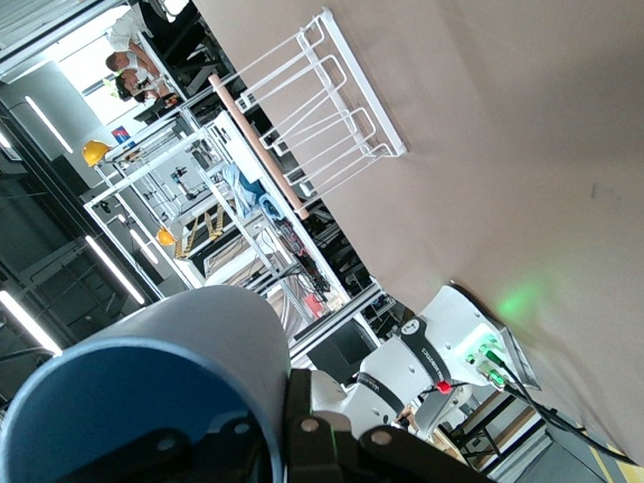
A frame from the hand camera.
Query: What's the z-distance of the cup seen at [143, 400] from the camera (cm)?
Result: About 17.6 centimetres.
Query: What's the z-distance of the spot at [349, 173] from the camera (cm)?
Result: About 98.1 centimetres.
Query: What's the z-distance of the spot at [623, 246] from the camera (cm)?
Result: About 39.5 centimetres.
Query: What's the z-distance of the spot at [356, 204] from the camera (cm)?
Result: About 113.5 centimetres.
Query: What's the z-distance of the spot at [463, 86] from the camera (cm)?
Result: About 44.8 centimetres.
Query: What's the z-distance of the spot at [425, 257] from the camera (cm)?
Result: About 91.1 centimetres.
